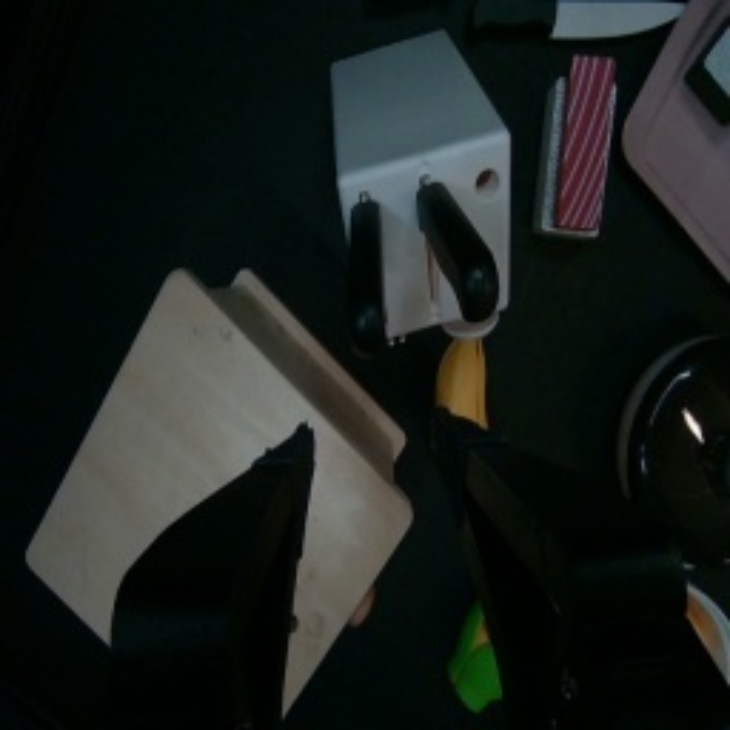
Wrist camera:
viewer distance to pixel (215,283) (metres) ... 0.329
